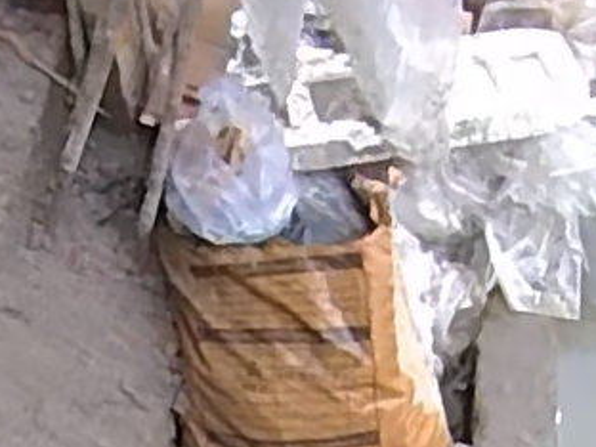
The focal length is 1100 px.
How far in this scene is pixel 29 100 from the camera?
129.5 cm

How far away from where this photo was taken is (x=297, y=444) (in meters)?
1.192

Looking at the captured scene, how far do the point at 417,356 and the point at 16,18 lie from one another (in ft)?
2.101

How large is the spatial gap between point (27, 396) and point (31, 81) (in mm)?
377

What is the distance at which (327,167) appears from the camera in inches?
53.16

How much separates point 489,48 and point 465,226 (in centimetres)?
24.2

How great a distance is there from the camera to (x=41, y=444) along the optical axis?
3.707 ft

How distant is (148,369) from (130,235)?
0.181 metres

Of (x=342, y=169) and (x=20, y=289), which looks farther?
(x=342, y=169)

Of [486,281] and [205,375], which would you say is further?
[486,281]

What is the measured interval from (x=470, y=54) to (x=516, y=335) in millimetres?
364

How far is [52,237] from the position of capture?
1290mm

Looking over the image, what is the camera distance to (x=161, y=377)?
1.287m

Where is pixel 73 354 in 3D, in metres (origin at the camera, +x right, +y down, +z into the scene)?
(-0.248, 0.145, 1.221)

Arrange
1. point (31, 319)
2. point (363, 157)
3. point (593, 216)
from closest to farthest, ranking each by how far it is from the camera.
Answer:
point (31, 319) < point (363, 157) < point (593, 216)

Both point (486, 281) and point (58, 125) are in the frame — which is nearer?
point (58, 125)

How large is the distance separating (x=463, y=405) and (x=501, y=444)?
0.224 meters

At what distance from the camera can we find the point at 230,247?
1.209 meters

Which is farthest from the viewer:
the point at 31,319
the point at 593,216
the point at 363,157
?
the point at 593,216

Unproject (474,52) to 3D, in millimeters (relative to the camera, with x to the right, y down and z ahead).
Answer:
(226, -218, 1415)

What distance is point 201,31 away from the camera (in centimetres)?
147.1

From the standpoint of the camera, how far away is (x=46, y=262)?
127.1 centimetres

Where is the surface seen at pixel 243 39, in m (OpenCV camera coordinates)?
(-0.069, -0.234, 1.420)
